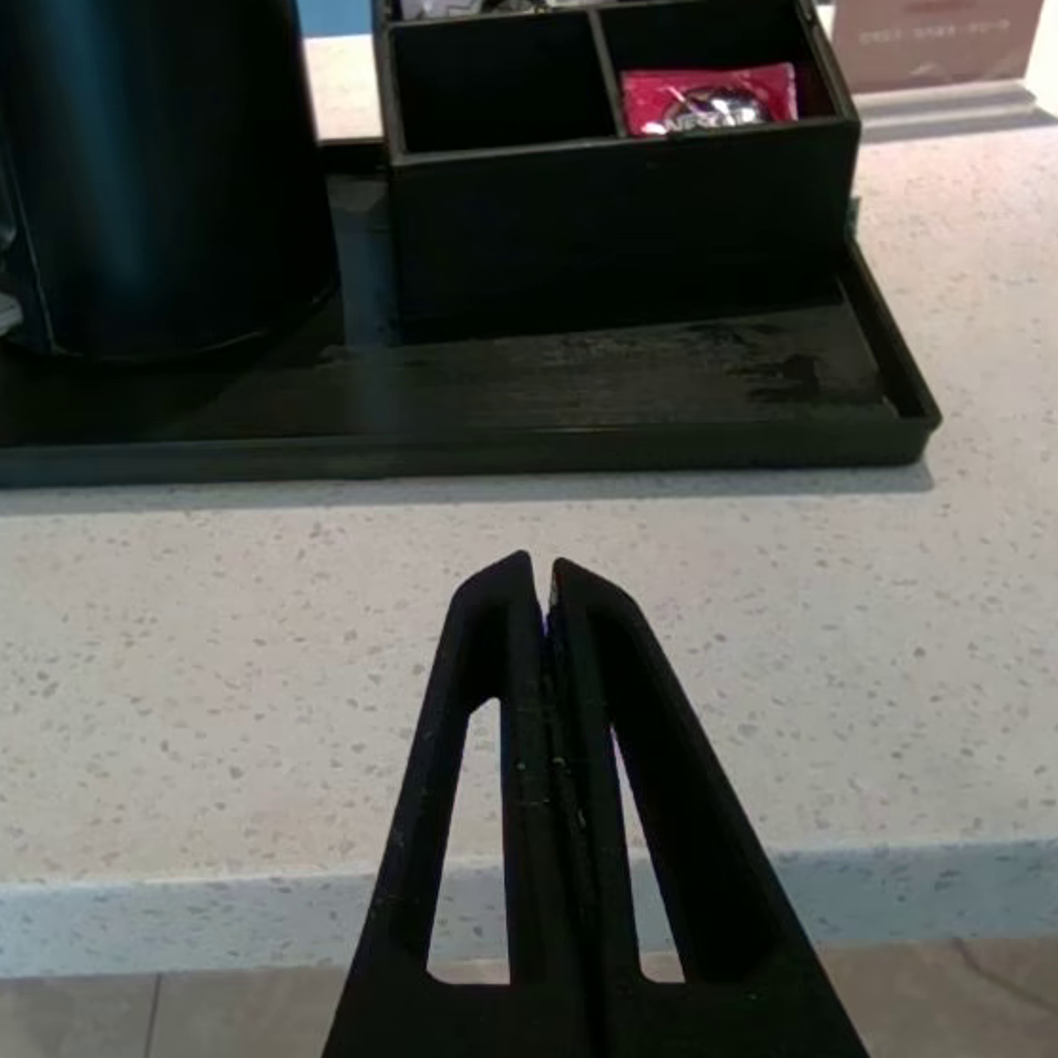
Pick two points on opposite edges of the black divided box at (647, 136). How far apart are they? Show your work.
Actual size ≈ 16.5 cm
Opposite edges: (387, 154), (860, 123)
Size in pixels = √((860 - 387)² + (154 - 123)²) = 474 px
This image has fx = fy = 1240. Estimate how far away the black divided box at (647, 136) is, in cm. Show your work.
Distance = focal length · actual size / size in pixels = 1240 · 16.5 / 474 = 43.2 cm
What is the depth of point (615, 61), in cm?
48.6
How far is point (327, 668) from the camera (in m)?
0.33
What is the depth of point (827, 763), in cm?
30.0
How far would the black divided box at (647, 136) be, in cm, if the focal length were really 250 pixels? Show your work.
Distance = focal length · actual size / size in pixels = 250 · 16.5 / 474 = 8.7 cm
